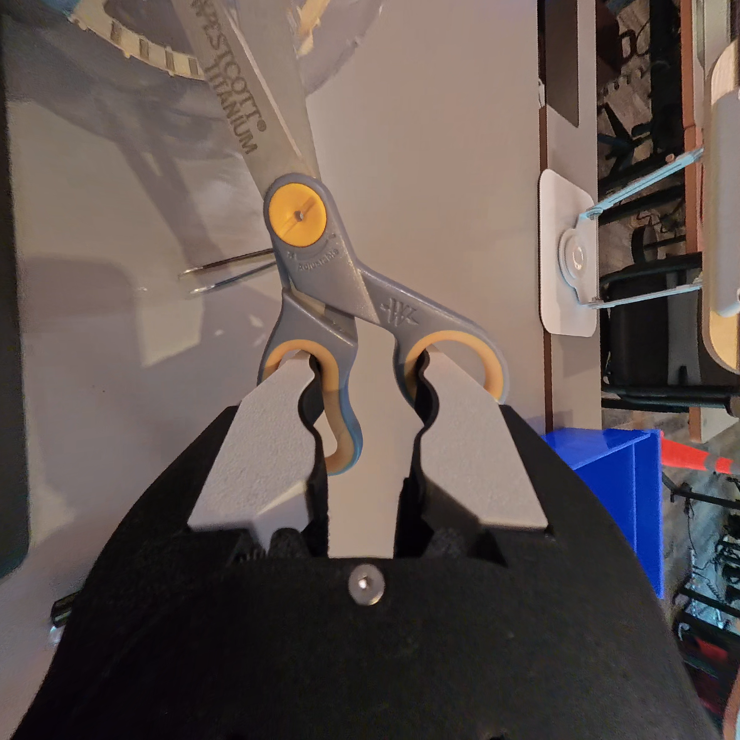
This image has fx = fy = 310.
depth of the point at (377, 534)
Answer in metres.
It's roughly 0.278 m from the lens.
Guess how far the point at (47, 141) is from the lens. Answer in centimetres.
Maybe 16.4 cm.
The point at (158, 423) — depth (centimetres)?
I'd say 19.0 cm.
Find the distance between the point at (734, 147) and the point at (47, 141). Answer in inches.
It comes to 21.3 in.
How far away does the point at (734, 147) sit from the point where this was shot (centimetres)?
Roughly 29.5 cm.
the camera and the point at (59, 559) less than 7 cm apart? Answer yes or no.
No
